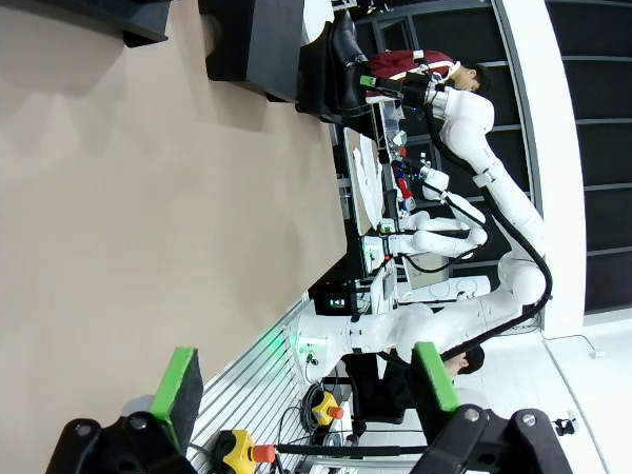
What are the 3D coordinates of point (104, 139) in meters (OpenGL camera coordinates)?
(-0.205, 0.096, -0.324)

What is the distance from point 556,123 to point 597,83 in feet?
2.758

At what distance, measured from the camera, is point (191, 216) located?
456 millimetres

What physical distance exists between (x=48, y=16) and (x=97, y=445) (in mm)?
355

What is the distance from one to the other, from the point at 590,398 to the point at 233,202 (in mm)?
4177

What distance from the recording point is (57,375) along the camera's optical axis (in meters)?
0.242

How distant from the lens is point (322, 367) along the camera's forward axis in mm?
1057

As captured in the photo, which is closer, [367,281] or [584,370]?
[367,281]

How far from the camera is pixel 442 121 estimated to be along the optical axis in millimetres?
903

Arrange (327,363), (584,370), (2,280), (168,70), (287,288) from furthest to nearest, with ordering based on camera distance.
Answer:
(584,370) > (327,363) > (287,288) > (168,70) > (2,280)

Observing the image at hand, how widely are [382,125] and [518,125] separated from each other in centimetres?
182.6

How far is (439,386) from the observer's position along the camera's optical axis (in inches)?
4.64

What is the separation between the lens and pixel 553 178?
4.088 m

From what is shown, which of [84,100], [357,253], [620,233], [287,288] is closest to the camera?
[84,100]

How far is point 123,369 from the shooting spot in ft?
1.035

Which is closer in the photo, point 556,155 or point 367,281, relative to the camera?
point 367,281

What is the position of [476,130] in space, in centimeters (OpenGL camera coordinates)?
(36.6, 24.5, -79.7)

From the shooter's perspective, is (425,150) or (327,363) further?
(425,150)

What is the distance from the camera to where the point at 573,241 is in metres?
4.098

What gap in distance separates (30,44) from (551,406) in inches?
171.42

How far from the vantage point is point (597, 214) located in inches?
155.33

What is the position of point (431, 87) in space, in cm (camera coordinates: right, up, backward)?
(28.3, 36.5, -85.9)

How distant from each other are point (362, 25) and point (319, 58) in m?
4.994
